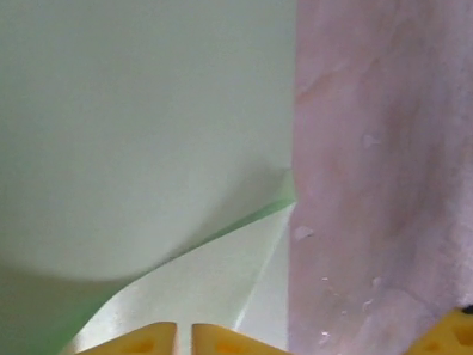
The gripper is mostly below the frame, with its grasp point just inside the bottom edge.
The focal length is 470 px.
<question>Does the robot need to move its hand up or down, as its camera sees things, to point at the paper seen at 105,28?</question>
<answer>up</answer>
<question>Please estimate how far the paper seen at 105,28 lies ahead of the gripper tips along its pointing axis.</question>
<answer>2.0 cm</answer>
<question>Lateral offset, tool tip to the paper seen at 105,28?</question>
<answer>left: 1.5 cm</answer>
